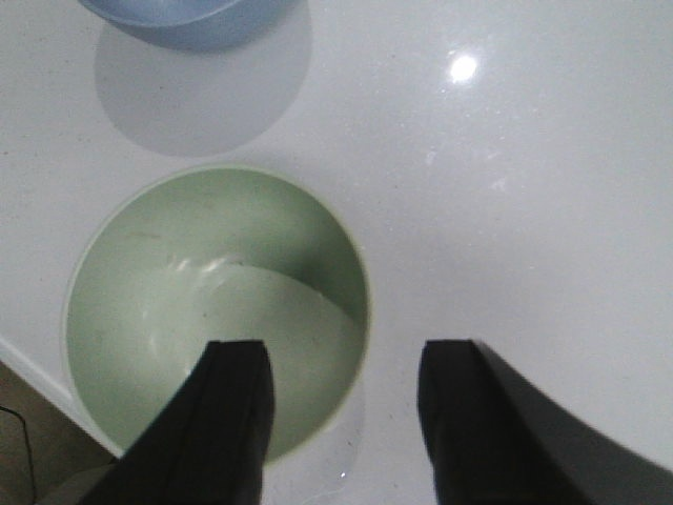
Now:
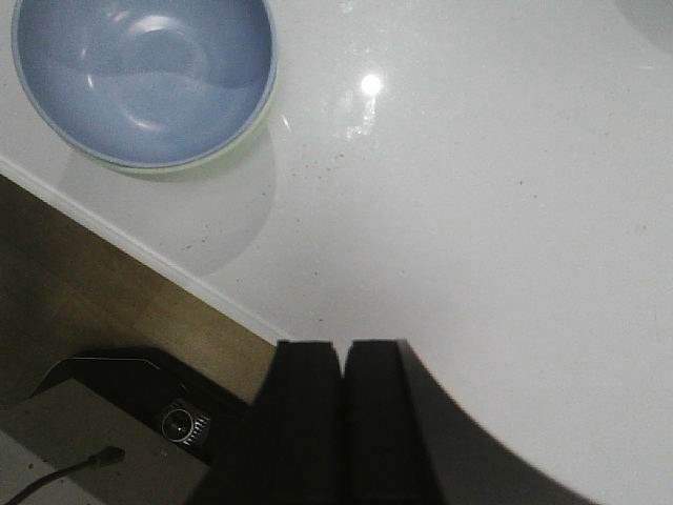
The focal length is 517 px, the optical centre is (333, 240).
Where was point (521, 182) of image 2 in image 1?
out of view
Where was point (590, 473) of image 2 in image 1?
out of view
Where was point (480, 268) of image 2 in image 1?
out of view
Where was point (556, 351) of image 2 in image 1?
out of view
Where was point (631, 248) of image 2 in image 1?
out of view
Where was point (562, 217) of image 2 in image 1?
out of view
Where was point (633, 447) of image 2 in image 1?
out of view
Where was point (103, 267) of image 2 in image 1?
hidden
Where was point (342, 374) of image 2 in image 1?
on the gripper
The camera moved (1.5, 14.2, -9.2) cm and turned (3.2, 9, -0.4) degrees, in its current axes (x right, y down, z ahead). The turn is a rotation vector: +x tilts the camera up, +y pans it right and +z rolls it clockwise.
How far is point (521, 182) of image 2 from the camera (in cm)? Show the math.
In image 1: out of view, so can't triangulate
Depth by eye ≈ 33.9 cm
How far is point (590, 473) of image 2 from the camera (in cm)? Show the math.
In image 1: out of view, so can't triangulate
Depth by eye ≈ 29.2 cm
